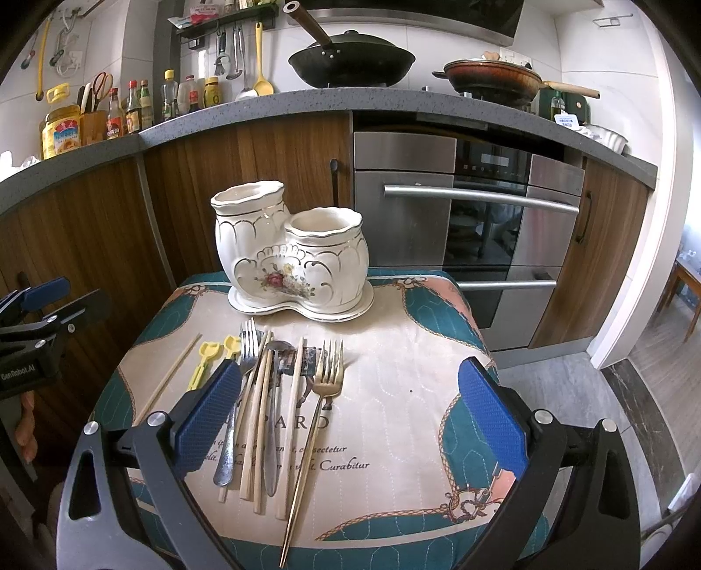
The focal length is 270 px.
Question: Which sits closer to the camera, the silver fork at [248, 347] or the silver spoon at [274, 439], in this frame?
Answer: the silver spoon

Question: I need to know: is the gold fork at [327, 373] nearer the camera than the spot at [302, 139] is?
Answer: yes

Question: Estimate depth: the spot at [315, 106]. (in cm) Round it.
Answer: 38 centimeters

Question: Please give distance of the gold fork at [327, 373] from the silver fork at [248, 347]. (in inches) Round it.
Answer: 4 inches

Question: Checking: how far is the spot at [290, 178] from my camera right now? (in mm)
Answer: 482 millimeters

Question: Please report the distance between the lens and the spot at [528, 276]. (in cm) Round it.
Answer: 60 centimeters

